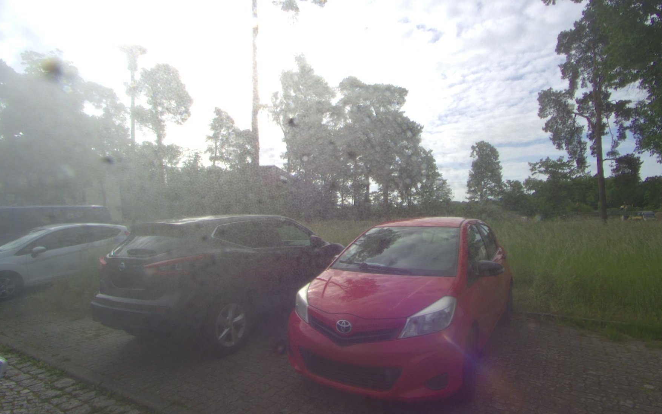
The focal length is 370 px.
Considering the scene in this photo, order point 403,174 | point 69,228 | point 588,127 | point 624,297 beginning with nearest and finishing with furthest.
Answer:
point 624,297
point 69,228
point 588,127
point 403,174

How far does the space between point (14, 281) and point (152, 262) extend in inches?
238

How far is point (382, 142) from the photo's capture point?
5029 centimetres

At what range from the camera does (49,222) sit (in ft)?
29.7

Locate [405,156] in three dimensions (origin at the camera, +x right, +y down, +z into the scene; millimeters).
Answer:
(9913, -6424, 49117)

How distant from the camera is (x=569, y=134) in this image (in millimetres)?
40663

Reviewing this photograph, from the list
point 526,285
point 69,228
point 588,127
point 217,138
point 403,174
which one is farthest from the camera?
point 217,138

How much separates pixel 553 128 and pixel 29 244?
1804 inches

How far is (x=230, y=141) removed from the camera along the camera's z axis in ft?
229

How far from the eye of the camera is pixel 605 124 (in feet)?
126

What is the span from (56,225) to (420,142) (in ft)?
146

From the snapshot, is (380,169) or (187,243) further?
(380,169)

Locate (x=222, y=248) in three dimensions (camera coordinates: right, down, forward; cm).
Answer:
(-130, 48, 444)

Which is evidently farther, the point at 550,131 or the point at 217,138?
the point at 217,138

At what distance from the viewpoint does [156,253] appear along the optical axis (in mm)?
4013

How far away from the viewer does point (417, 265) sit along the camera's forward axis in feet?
15.9

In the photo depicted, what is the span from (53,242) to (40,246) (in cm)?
174

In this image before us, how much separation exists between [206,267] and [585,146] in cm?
4542

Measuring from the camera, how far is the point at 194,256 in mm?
4041

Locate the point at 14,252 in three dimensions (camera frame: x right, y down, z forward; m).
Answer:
(-6.63, 0.92, 7.82)

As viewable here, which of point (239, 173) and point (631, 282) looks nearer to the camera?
point (631, 282)

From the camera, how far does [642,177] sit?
3378cm

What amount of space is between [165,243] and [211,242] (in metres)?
0.49
